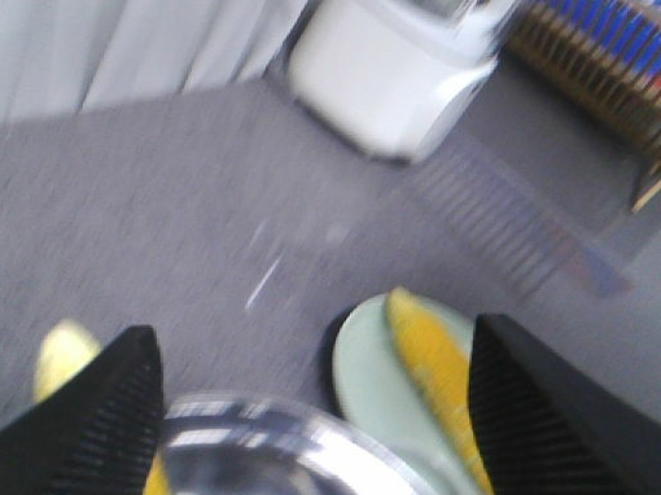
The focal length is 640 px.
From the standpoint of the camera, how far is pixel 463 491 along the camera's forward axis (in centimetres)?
49.6

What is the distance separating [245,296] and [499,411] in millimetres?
432

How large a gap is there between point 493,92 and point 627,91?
246mm

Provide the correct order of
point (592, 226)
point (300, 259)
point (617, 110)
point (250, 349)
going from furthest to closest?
1. point (617, 110)
2. point (592, 226)
3. point (300, 259)
4. point (250, 349)

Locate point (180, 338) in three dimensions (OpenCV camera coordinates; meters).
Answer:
(-0.109, 0.066, 0.473)

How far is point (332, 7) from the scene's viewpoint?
69.6cm

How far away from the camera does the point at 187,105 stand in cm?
67.3

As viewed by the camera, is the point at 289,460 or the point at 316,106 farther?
the point at 316,106

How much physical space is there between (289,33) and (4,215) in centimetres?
40.6

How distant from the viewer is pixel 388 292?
2.024ft

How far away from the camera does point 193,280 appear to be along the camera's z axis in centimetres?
51.5

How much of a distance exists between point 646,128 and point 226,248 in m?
0.938

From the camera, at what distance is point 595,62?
1.154 metres

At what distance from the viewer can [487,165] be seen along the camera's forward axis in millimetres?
920

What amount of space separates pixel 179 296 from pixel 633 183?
89.6 cm

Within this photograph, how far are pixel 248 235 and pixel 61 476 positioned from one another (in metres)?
0.508

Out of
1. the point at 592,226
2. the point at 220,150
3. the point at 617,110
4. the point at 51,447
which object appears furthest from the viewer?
the point at 617,110

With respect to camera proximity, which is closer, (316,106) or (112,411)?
(112,411)

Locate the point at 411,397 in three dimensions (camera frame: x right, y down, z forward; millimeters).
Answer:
(66, 121, 538)

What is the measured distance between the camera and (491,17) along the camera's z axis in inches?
28.85

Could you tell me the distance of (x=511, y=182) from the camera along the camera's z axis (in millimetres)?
917

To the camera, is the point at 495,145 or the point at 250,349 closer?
the point at 250,349

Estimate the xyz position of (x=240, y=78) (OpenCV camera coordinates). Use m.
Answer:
(-0.109, -0.205, 0.767)
